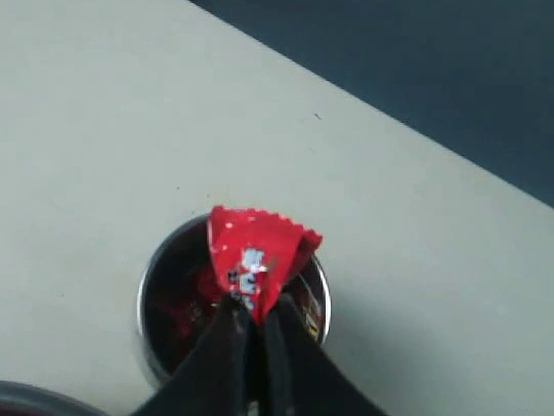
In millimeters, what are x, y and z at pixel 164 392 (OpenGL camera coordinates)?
(-17, -27, -76)

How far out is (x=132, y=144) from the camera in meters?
0.262

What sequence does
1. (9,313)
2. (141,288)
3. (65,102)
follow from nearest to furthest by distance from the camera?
1. (141,288)
2. (9,313)
3. (65,102)

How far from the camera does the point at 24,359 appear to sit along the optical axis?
217 millimetres

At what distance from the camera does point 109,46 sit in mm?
281

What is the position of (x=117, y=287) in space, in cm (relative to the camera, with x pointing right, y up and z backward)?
(-7.5, -3.7, -23.5)

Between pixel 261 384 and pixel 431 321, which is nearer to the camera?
pixel 261 384

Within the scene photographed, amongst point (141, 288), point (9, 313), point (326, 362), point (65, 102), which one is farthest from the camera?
point (65, 102)

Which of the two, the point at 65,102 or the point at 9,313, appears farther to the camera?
the point at 65,102

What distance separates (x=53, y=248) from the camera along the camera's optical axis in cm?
23.6

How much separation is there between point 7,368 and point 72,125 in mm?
120

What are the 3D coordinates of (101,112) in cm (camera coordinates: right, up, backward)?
(-9.3, 5.1, -26.6)

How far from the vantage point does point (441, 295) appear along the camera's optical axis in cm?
26.5

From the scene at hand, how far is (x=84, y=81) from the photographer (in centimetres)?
27.0

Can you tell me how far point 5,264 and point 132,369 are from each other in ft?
0.248

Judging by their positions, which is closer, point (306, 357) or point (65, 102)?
point (306, 357)

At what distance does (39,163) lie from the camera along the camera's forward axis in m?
0.249

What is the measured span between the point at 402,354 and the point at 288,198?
0.095 meters

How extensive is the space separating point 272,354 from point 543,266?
0.242 metres

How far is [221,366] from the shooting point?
0.084 m

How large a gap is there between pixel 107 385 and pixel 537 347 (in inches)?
8.27

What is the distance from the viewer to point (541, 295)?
0.277 m

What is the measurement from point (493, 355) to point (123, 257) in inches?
7.41
